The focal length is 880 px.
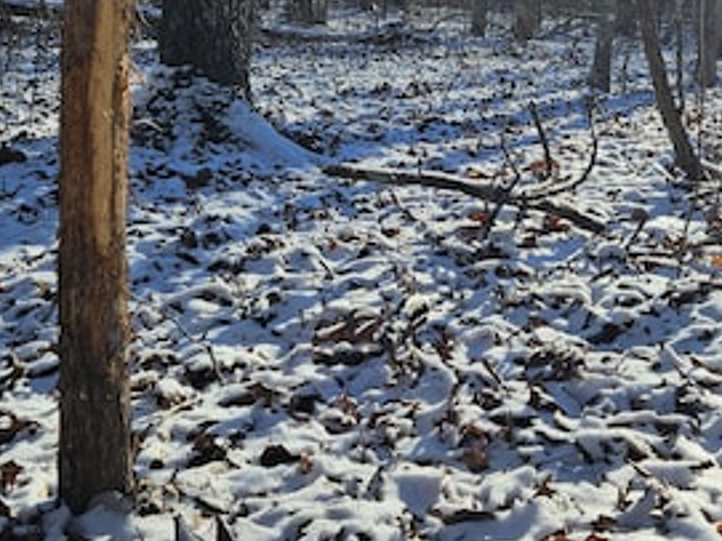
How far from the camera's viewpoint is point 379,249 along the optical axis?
199 inches

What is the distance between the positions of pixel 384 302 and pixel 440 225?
117 cm

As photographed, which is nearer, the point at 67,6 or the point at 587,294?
the point at 67,6

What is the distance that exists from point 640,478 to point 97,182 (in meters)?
1.98

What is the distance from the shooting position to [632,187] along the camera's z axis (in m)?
5.88

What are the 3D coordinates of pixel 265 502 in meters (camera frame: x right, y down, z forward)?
(-0.29, 0.72, 3.06)

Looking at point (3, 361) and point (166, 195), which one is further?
point (166, 195)

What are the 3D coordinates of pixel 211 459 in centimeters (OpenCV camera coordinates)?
(-49, 63, 329)

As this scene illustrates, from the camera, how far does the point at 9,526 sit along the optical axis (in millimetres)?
2955

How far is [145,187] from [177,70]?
1.40 m

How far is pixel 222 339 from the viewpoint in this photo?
4.15 meters

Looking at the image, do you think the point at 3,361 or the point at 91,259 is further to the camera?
the point at 3,361

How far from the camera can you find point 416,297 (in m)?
4.39

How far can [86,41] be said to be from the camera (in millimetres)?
2379

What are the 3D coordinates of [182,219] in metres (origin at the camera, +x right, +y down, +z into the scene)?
(-1.02, -0.32, 5.39)

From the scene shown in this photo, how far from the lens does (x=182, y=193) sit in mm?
5800

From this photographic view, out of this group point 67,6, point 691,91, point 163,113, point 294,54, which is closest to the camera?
point 67,6

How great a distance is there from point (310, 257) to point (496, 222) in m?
1.20

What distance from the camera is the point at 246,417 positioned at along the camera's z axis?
3555 mm

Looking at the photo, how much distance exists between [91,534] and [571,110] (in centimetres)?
723

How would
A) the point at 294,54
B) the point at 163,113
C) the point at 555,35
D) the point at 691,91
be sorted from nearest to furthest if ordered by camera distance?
the point at 163,113, the point at 691,91, the point at 294,54, the point at 555,35

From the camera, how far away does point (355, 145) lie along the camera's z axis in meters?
7.27

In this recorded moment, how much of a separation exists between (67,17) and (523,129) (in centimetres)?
601
